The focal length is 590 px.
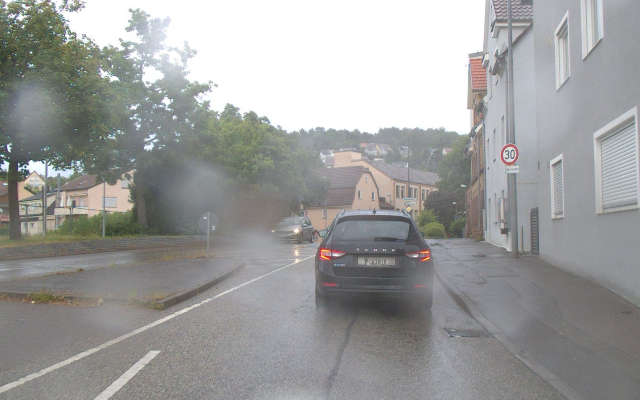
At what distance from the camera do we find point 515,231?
19907 millimetres

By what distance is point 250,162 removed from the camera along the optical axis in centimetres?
3385

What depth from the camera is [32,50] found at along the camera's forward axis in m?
17.5

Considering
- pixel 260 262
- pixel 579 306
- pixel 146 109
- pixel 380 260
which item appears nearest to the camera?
pixel 380 260

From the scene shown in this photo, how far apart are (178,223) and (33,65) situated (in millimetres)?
13249

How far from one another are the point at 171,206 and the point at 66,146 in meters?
10.6

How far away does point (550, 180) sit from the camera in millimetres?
14723

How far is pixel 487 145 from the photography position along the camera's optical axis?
28499 mm

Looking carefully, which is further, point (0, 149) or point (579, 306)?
point (0, 149)

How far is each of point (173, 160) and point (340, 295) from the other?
24.7 m

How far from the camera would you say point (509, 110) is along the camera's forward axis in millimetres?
20488

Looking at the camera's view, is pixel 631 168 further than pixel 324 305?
Yes

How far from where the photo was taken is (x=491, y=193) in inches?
1058

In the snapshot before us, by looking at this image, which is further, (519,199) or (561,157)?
(519,199)

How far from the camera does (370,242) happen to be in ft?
25.5

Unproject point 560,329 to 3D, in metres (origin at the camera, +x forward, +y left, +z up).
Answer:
(7.11, -2.93, -1.51)

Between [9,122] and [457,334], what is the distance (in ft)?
51.9

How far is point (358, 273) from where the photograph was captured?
770 cm

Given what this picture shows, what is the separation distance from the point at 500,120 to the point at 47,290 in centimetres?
1867

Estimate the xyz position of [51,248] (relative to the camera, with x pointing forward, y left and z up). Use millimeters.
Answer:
(18962, 8648, -1490)

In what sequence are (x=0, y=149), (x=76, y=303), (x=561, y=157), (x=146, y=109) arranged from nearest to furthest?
(x=76, y=303) → (x=561, y=157) → (x=0, y=149) → (x=146, y=109)

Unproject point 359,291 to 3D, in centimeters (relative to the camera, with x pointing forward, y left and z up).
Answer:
(768, -51, -114)

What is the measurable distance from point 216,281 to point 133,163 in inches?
703
